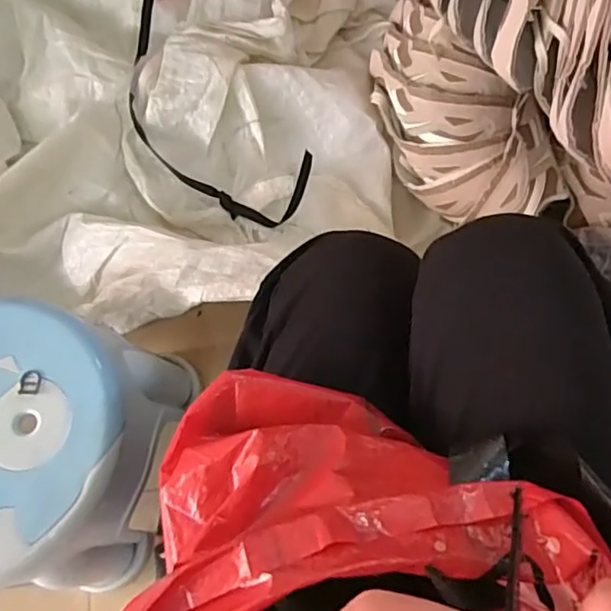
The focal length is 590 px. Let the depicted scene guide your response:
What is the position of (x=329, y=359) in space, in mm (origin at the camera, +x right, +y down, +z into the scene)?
(15, 32, 358)

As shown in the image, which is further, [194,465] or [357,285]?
[357,285]

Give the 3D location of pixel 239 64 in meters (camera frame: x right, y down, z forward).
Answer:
(-0.082, -0.304, 0.725)

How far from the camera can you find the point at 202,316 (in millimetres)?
743

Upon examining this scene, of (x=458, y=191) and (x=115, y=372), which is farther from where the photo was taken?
(x=458, y=191)

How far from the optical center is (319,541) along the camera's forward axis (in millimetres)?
240

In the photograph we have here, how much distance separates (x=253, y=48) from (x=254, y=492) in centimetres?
66.1

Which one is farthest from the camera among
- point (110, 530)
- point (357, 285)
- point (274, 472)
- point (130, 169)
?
point (130, 169)

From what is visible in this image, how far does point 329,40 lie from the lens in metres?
0.818

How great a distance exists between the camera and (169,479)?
0.306 meters

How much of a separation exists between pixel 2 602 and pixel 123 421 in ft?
1.070

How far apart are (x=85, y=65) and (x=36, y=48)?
0.310ft

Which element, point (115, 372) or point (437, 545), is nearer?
point (437, 545)

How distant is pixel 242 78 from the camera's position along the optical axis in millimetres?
724

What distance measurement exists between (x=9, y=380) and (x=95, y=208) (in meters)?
0.277

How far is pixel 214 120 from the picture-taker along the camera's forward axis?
2.397 ft

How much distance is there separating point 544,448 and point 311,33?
27.22 inches

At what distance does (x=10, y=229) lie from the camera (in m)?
0.700

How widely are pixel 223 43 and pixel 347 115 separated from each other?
18.4 centimetres

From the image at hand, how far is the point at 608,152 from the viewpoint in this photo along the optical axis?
1.298 feet

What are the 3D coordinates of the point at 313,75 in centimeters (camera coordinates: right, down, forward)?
(1.0, -29.6, 73.8)

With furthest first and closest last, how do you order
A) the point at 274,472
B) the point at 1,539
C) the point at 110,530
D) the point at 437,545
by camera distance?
the point at 110,530, the point at 1,539, the point at 274,472, the point at 437,545

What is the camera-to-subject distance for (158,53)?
0.766 m
